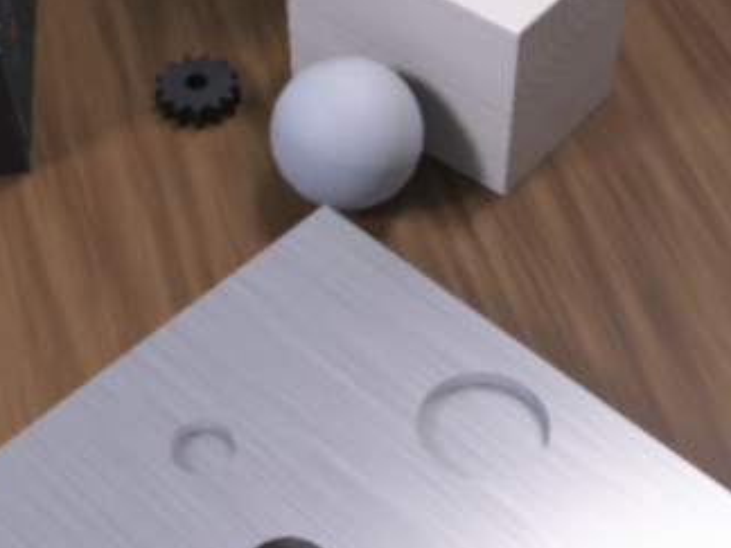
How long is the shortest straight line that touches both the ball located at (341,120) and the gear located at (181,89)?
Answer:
About 25 mm
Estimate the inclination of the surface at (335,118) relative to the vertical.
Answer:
About 54 degrees
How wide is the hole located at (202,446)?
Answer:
About 15 mm
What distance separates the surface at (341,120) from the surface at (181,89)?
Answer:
About 69 mm
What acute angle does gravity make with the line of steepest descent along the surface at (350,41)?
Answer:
About 0 degrees
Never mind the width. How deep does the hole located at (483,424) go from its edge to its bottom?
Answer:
About 5 mm
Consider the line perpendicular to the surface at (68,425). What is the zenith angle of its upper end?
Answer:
About 0 degrees
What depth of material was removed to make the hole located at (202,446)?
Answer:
About 4 mm
